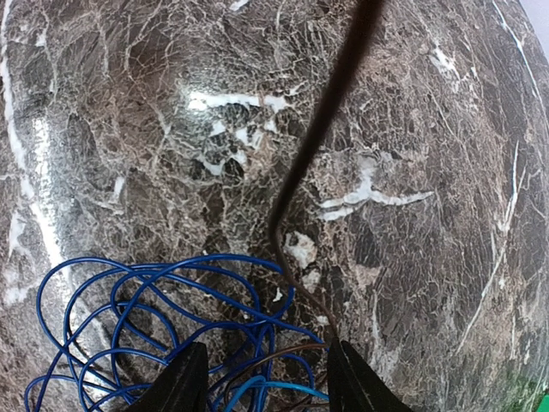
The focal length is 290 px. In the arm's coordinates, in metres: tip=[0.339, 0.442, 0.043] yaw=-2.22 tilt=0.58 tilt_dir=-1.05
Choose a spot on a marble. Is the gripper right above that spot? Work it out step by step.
Marble: at (157, 116)
Spot straight below the gripper: (253, 333)
Error right in the image ≈ -0.042 m
Error up in the image ≈ 0.092 m
Image right, in the arm's axes = (cos(yaw), sin(yaw)) = (cos(-2.22), sin(-2.22)) = (-0.605, -0.797)
Image up, in the arm's axes = (-sin(yaw), cos(yaw)) = (0.797, -0.605)
Move = error right · image right + error up · image up = -0.042 · (-0.605, -0.797) + 0.092 · (0.797, -0.605) = (0.099, -0.022) m
Target = tip + move = (0.339, 0.442) + (0.099, -0.022) = (0.438, 0.420) m
Length of the move = √(0.099² + (-0.022)²) = 0.101 m
Lined up (within 0.02 m)? 0.101 ≥ 0.02, so no
